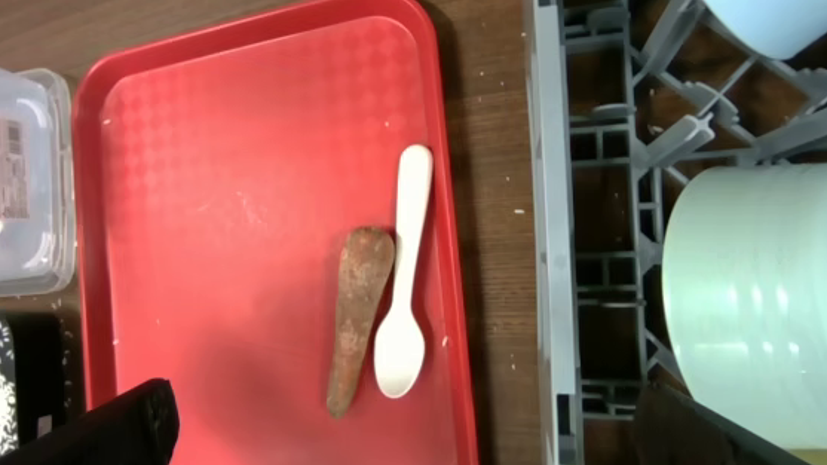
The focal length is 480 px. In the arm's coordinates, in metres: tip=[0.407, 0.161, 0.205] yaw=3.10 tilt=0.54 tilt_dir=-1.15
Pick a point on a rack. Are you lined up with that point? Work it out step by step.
Rack: pixel (551, 260)
Going straight down, the gripper lands at: (494, 300)
Error right in the picture ≈ 0.032 m
Error up in the picture ≈ 0.027 m
Picture right, in the arm's axes = (cos(yaw), sin(yaw)) = (cos(3.10), sin(3.10)) = (-0.999, 0.042)
Picture up, in the arm's axes = (-sin(yaw), cos(yaw)) = (-0.042, -0.999)
Move = error right × picture right + error up × picture up = 0.032 × (-0.999, 0.042) + 0.027 × (-0.042, -0.999) = (-0.033, -0.026) m
Target = tip + move = (0.407, 0.161) + (-0.033, -0.026) = (0.374, 0.135) m
Distance to move = √((-0.033)² + (-0.026)²) = 0.042 m
Lined up (within 0.02 m)? 0.042 ≥ 0.02, so no
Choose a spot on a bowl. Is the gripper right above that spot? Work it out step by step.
Bowl: pixel (781, 303)
Going straight down, the gripper lands at: (494, 300)
Error right in the picture ≈ 0.102 m
Error up in the picture ≈ 0.014 m
Picture right, in the arm's axes = (cos(yaw), sin(yaw)) = (cos(3.10), sin(3.10)) = (-0.999, 0.042)
Picture up, in the arm's axes = (-sin(yaw), cos(yaw)) = (-0.042, -0.999)
Move = error right × picture right + error up × picture up = 0.102 × (-0.999, 0.042) + 0.014 × (-0.042, -0.999) = (-0.102, -0.010) m
Target = tip + move = (0.407, 0.161) + (-0.102, -0.010) = (0.305, 0.151) m
Distance to move = √((-0.102)² + (-0.010)²) = 0.102 m
Lined up (within 0.02 m)? 0.102 ≥ 0.02, so no
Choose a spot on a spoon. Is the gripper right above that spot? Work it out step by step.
Spoon: pixel (406, 280)
Going straight down, the gripper lands at: (494, 300)
Error right in the picture ≈ -0.053 m
Error up in the picture ≈ 0.013 m
Picture right, in the arm's axes = (cos(yaw), sin(yaw)) = (cos(3.10), sin(3.10)) = (-0.999, 0.042)
Picture up, in the arm's axes = (-sin(yaw), cos(yaw)) = (-0.042, -0.999)
Move = error right × picture right + error up × picture up = -0.053 × (-0.999, 0.042) + 0.013 × (-0.042, -0.999) = (0.052, -0.015) m
Target = tip + move = (0.407, 0.161) + (0.052, -0.015) = (0.459, 0.146) m
Distance to move = √(0.052² + (-0.015)²) = 0.054 m
Lined up (within 0.02 m)? 0.054 ≥ 0.02, so no
